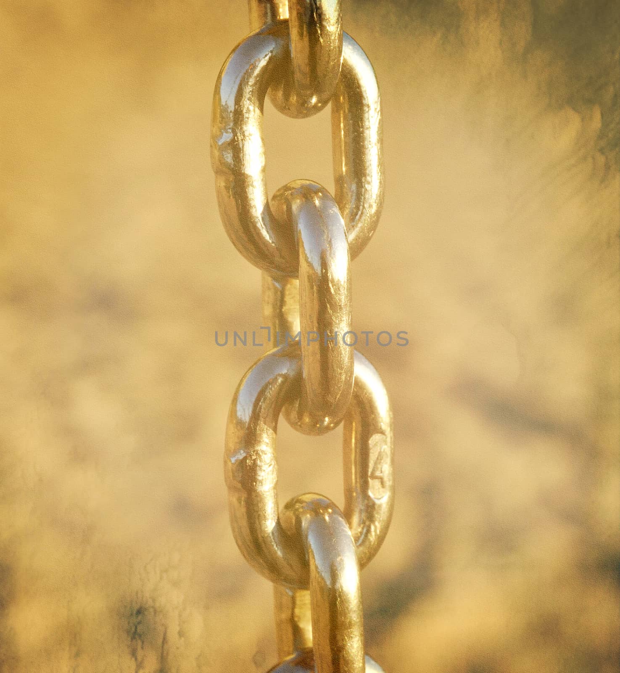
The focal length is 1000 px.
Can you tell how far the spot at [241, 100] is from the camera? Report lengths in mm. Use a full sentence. The spot at [241, 100] sits 163 mm from the camera.
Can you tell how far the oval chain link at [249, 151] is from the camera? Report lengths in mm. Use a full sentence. The oval chain link at [249, 151] sits 164 mm from the camera.
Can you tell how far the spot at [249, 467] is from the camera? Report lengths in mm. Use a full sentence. The spot at [249, 467] sits 166 mm from the camera.
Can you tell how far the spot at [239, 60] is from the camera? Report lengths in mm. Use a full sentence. The spot at [239, 60] sits 164 mm from the camera.
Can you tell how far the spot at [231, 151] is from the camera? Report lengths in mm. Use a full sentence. The spot at [231, 151] sits 164 mm from the camera.
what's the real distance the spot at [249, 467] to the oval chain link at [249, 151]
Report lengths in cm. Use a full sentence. The vector from the spot at [249, 467] to the oval chain link at [249, 151] has a length of 5.2 cm.
